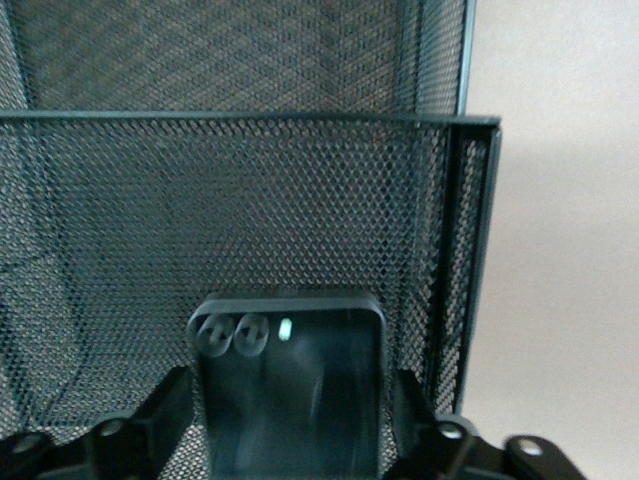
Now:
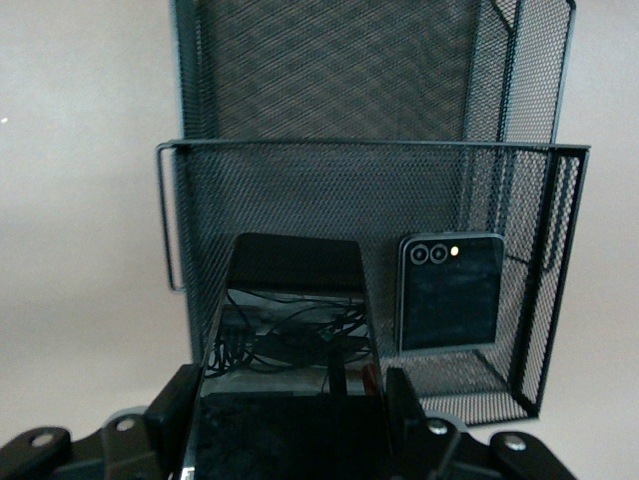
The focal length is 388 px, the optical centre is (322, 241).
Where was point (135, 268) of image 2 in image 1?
out of view
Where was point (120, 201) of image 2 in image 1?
out of view
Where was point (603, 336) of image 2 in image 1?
[623, 403]
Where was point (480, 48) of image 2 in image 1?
out of view
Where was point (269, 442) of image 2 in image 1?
moved
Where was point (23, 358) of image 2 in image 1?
out of view
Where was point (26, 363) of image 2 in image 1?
out of view
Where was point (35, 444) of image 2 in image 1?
on the gripper
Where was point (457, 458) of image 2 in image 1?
on the gripper
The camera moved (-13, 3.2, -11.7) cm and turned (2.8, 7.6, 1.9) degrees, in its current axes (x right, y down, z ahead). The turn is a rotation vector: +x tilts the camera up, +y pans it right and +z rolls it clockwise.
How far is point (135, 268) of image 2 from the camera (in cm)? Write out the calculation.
In image 1: out of view, so can't triangulate
Depth by eye ≈ 36.8 cm
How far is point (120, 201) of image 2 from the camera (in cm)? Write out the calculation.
In image 1: out of view, so can't triangulate
Depth by eye ≈ 35.1 cm
